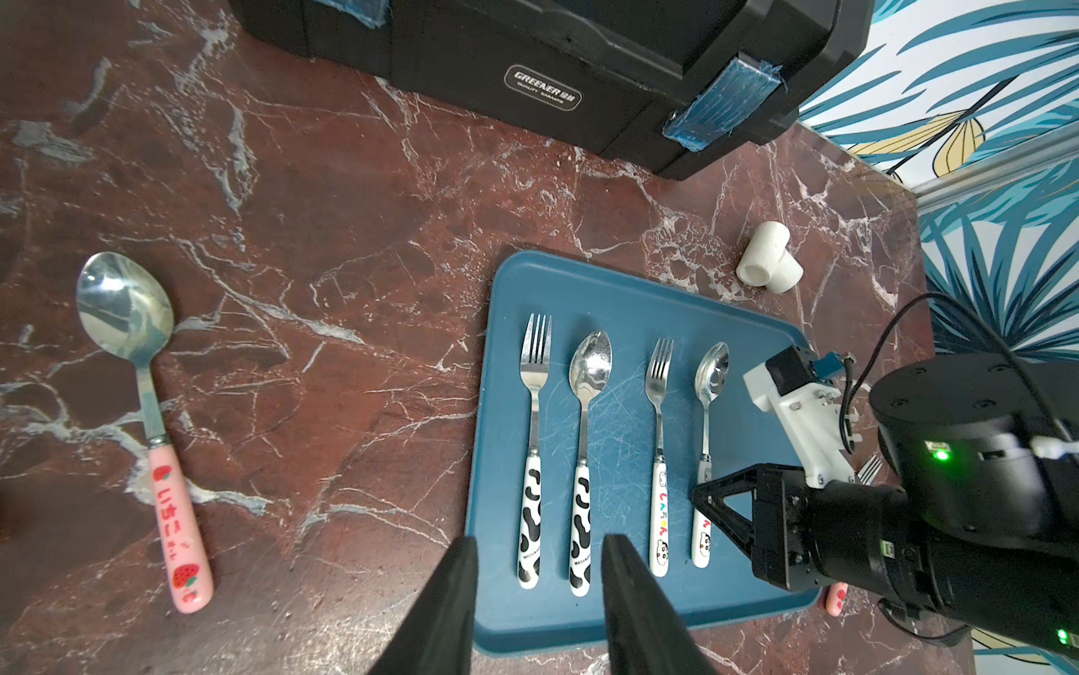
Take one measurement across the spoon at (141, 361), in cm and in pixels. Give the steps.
Actual span ≈ 16.1 cm
Edges: (105, 252), (208, 563)
Span in pixels = √((208 - 105)² + (563 - 252)²) = 328 px
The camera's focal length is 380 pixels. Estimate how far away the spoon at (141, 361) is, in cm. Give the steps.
Depth = focal length · actual span / span in pixels = 380 · 16.1 / 328 = 18.7 cm
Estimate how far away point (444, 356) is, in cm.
27.5
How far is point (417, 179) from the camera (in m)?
0.287
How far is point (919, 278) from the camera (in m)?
0.597
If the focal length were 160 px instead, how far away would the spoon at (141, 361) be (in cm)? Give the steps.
Depth = focal length · actual span / span in pixels = 160 · 16.1 / 328 = 7.9 cm
